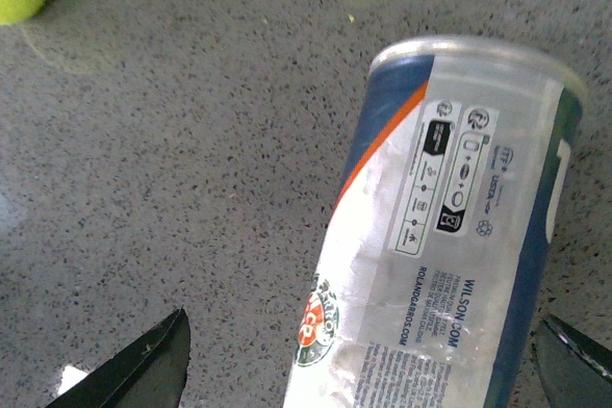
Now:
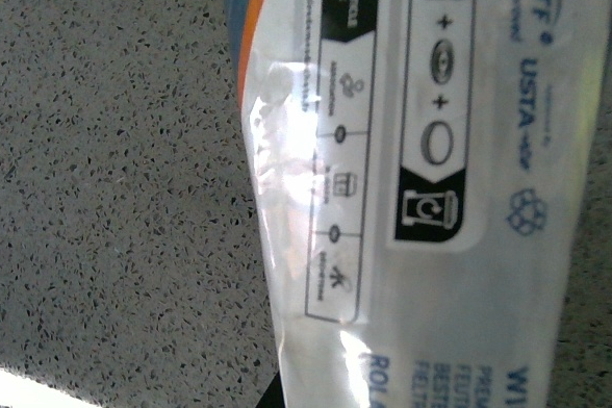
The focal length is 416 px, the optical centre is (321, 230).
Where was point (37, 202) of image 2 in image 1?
[168, 215]
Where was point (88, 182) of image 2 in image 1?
[207, 198]
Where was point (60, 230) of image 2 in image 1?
[186, 236]
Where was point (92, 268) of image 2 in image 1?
[212, 265]
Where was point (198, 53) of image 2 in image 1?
[289, 95]
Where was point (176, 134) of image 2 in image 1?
[274, 158]
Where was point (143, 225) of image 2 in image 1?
[251, 230]
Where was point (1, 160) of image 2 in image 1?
[140, 184]
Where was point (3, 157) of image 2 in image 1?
[141, 181]
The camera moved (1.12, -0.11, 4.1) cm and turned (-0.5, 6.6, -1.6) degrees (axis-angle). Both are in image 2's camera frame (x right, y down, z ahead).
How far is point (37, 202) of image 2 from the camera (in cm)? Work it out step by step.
In image 1: (168, 215)
Lens distortion: small
With the camera's turn undone = (168, 215) rotated by (0.5, -6.6, 1.6) degrees = (111, 205)
Disparity in x = 111 - 37 = 74 px
Pixels from centre = 111 - 321 = -210 px
Depth = (focal length · move right - pixels from centre · move ahead) / disparity = (416 · 1.12 - (-210) · 4.1) / 74 = (465.92 - (-861)) / 74 = 1326.92 / 74 = 17.9 cm
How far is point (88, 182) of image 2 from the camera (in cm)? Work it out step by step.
In image 1: (207, 198)
Lens distortion: small
With the camera's turn undone = (207, 198) rotated by (0.5, -6.6, 1.6) degrees = (155, 189)
Disparity in x = 155 - 88 = 67 px
Pixels from centre = 155 - 321 = -166 px
Depth = (focal length · move right - pixels from centre · move ahead) / disparity = (416 · 1.12 - (-166) · 4.1) / 67 = (465.92 - (-680.6)) / 67 = 1146.52 / 67 = 17.1 cm
